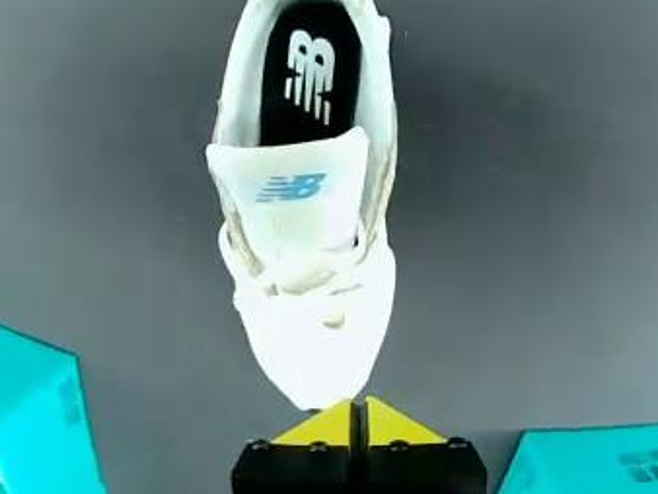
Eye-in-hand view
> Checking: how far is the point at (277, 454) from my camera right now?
~86 mm.
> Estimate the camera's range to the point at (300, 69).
~236 mm.
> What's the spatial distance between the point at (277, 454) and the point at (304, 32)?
~229 mm.
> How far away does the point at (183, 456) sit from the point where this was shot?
~349 mm.
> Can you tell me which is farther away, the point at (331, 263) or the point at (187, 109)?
The point at (187, 109).
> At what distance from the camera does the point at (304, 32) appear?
~228 mm.
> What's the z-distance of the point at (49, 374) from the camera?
~299 mm.
